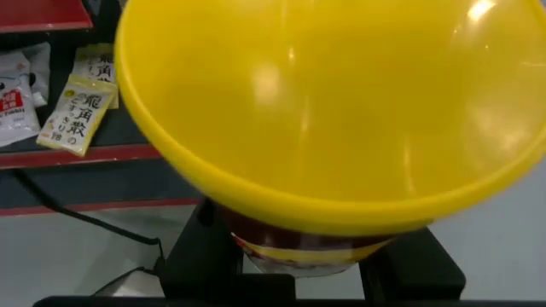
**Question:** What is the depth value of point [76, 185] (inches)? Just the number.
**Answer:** 41

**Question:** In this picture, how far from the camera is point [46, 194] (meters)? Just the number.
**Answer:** 1.05

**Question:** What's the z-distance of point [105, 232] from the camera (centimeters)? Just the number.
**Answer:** 107

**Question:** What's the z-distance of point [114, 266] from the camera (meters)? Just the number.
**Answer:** 1.04

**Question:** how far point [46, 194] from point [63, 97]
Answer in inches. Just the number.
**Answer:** 22

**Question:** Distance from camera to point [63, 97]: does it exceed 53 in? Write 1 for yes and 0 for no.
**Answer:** 0

